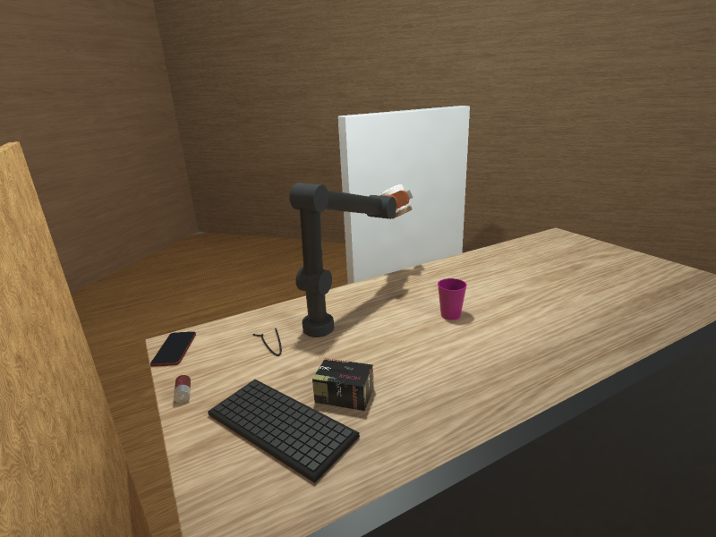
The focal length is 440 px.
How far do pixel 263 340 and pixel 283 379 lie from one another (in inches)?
7.29

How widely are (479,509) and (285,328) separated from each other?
0.923 metres

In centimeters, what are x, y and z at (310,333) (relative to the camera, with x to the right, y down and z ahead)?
(-13.0, 17.6, 118.5)

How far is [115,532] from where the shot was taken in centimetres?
90.7

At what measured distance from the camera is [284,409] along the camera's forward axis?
2.973 feet

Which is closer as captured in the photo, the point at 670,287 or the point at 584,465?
the point at 584,465

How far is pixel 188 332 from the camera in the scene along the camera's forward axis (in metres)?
1.229

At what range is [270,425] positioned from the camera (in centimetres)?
86.5

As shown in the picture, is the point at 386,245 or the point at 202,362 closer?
the point at 202,362

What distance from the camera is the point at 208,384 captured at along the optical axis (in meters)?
1.022

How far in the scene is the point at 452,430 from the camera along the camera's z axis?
853mm

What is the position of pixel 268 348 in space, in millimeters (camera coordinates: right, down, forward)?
(-233, 209, 1141)

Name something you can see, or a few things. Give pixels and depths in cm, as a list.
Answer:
- battery (182, 388): 95.9 cm
- keyboard (285, 429): 85.7 cm
- cup (451, 297): 120.5 cm
- phone (174, 349): 115.1 cm

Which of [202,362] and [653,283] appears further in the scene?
[653,283]

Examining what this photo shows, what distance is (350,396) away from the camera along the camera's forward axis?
2.984 ft

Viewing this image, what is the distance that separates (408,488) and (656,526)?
0.540 m

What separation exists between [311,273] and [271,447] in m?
0.454

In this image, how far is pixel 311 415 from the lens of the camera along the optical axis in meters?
0.886
